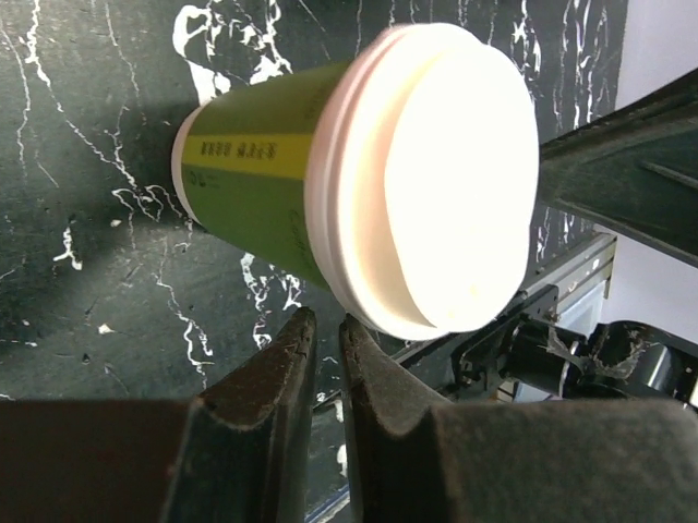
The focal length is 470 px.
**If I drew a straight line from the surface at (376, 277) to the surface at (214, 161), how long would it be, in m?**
around 0.078 m

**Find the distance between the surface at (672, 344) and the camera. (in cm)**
around 37.5 cm

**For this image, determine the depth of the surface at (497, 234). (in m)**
around 0.137 m

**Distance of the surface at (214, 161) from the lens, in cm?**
around 15.7 cm

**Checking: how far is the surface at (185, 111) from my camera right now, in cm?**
around 19.1 cm

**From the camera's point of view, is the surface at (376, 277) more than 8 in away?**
no

